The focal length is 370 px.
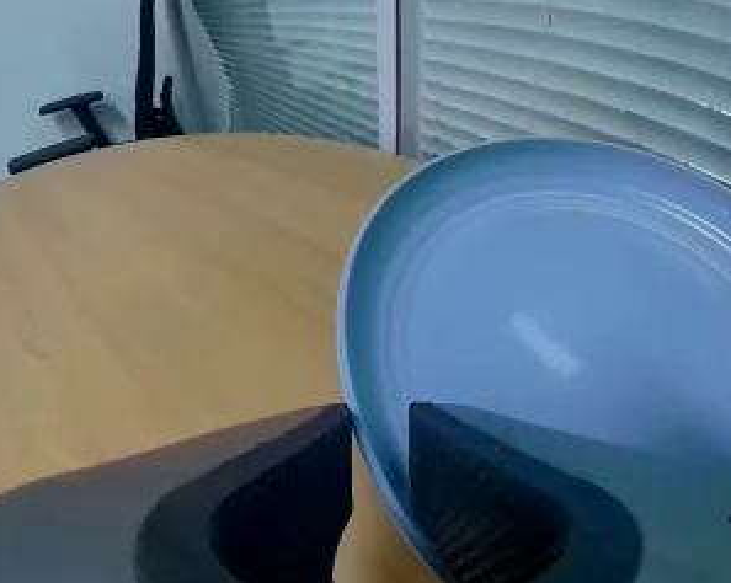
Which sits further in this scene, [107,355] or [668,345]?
[107,355]

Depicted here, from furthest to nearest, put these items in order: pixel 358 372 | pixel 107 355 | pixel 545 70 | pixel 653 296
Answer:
1. pixel 545 70
2. pixel 107 355
3. pixel 653 296
4. pixel 358 372

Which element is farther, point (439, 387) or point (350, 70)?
point (350, 70)

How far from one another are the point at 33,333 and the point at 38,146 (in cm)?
150.6

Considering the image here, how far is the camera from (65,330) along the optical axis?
0.234 meters

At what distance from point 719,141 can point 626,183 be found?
0.119 metres

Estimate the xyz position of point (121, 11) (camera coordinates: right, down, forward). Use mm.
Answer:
(-915, -991, 993)

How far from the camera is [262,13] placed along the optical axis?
1.998ft

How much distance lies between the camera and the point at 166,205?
34.7cm

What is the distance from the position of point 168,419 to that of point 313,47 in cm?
57.4

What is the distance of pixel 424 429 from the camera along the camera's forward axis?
9.5cm

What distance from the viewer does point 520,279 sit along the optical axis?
6.03 inches

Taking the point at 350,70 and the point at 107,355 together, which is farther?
the point at 350,70

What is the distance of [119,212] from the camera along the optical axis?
342 mm

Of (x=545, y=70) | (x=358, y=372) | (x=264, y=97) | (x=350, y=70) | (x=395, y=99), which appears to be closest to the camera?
(x=358, y=372)

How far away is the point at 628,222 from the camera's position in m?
0.166

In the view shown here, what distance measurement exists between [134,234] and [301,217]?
0.159 m

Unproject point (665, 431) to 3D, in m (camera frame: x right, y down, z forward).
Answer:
(0.124, 0.064, 0.130)

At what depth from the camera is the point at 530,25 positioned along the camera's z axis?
0.837 ft

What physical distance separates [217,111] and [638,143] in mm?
1275

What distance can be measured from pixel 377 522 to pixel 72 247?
346 millimetres

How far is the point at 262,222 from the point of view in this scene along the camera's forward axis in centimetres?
32.1

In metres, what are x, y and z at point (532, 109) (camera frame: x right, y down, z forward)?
(0.156, -0.165, 0.299)
